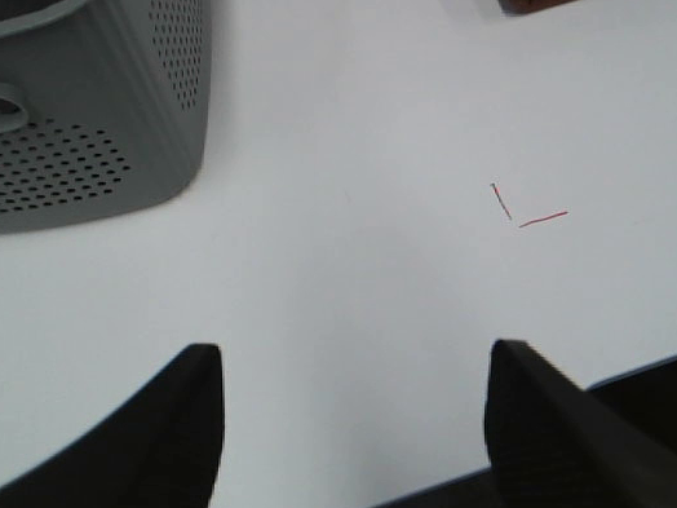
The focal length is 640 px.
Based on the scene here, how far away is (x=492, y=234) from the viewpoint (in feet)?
1.465

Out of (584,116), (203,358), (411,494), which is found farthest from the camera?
(584,116)

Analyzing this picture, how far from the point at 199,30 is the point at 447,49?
8.00 inches

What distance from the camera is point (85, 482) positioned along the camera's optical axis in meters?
0.075

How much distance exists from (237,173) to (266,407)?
0.592ft

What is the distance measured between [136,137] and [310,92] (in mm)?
164

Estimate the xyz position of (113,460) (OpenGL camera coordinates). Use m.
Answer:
(-0.027, -0.025, -0.080)

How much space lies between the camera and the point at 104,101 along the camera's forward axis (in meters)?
0.369

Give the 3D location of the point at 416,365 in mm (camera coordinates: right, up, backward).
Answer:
(50, -71, -411)

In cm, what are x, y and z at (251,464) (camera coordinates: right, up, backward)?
(-5.2, -12.6, -39.5)

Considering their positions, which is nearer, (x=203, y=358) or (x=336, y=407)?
(x=203, y=358)

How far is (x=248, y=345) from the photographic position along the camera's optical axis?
428 millimetres

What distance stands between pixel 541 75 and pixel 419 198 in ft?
0.493

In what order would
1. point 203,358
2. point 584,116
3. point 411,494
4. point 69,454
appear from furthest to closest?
1. point 584,116
2. point 411,494
3. point 203,358
4. point 69,454

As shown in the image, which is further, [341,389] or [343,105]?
[343,105]

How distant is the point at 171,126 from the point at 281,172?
0.308ft

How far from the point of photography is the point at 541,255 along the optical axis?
43.6cm

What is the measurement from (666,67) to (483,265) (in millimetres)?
229

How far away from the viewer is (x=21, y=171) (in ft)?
1.342

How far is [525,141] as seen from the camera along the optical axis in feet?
1.566

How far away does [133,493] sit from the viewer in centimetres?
7.8

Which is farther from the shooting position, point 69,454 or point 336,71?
point 336,71

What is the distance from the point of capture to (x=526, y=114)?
488 mm
